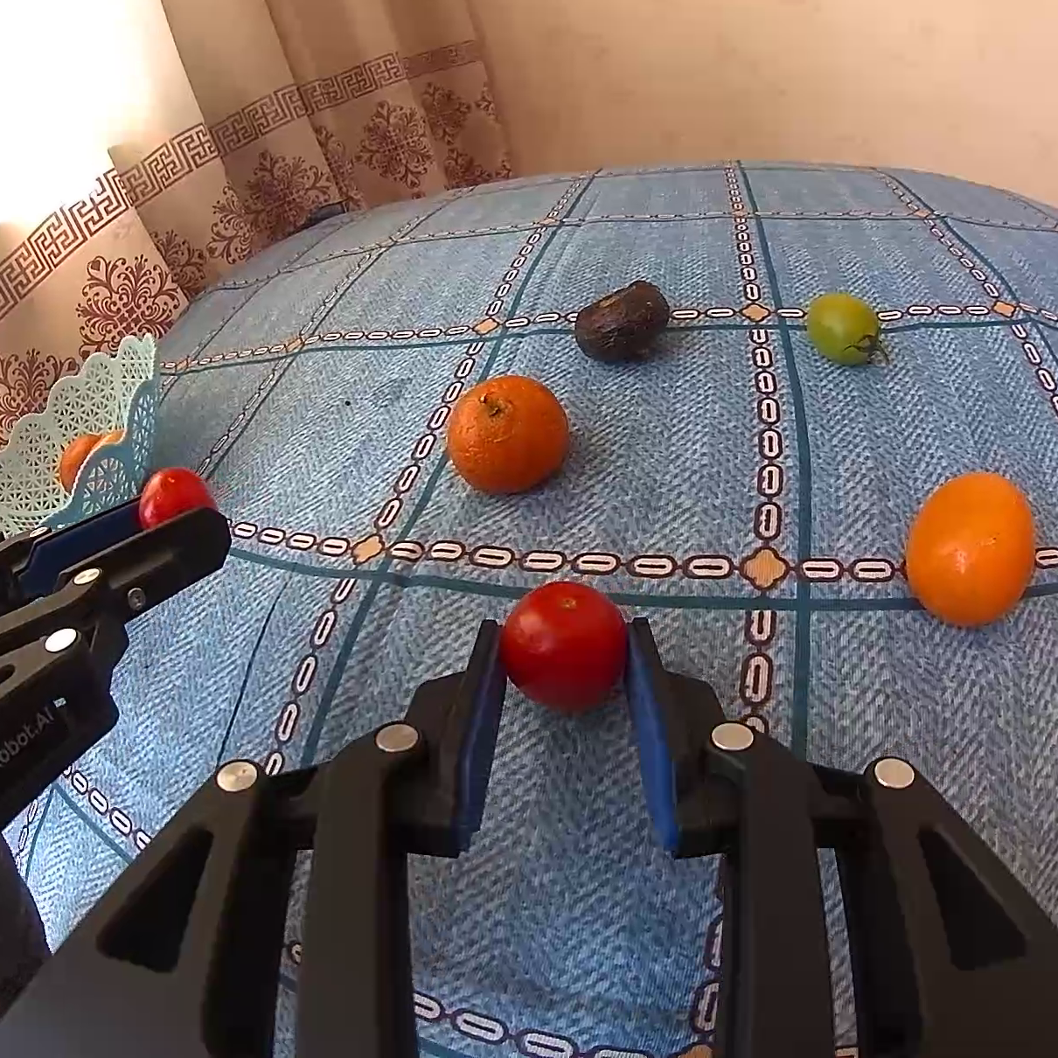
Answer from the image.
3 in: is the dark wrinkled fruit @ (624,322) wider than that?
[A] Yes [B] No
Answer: B
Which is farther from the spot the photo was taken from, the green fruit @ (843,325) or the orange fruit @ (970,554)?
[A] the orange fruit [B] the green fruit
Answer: B
